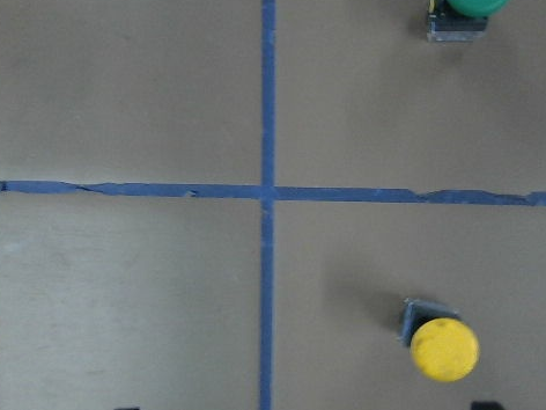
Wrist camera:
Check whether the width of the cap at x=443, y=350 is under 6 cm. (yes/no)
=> yes
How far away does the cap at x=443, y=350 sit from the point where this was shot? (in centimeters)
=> 31.9 cm
